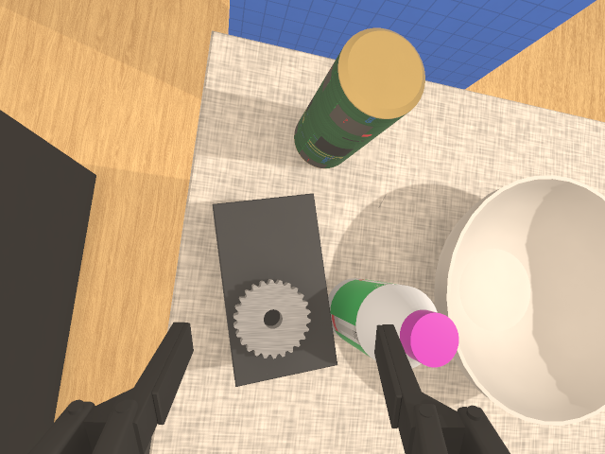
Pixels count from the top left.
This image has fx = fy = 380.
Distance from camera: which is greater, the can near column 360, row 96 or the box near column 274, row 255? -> the box
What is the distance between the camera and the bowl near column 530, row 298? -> approximately 374mm
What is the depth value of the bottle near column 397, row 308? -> approximately 236mm
